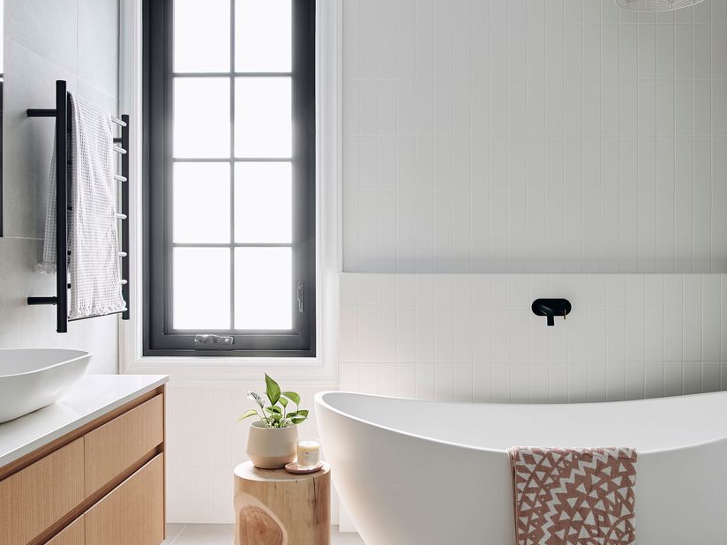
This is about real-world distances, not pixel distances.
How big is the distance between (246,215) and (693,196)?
6.34 ft

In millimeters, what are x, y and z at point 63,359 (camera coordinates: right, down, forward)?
(-772, 225, 1715)

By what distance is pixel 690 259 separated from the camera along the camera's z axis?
2691 mm

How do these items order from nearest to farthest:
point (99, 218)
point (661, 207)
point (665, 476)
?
point (665, 476) → point (99, 218) → point (661, 207)

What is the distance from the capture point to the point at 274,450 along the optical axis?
82.5 inches

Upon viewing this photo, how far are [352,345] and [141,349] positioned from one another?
941mm

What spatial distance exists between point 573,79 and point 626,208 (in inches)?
23.2

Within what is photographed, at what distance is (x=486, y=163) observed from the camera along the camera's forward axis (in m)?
2.72

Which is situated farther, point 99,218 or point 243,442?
point 243,442

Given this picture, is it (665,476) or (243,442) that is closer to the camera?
(665,476)

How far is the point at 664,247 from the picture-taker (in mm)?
2693

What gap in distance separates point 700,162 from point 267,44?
194cm

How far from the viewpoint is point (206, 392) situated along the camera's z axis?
9.12ft

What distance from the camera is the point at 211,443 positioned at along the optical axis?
109 inches

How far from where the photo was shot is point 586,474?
185cm

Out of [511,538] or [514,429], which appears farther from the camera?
[514,429]

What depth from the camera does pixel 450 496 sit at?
189 centimetres

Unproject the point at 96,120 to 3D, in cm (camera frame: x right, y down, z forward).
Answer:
(-92, -53, 230)

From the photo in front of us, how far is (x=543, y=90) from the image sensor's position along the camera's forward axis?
2.71 metres

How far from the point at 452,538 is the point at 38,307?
151 cm

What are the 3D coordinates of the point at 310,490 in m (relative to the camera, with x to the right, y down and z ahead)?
(-0.16, 0.68, 2.02)

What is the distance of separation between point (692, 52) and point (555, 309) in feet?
4.13

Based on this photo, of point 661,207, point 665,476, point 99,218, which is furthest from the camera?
point 661,207
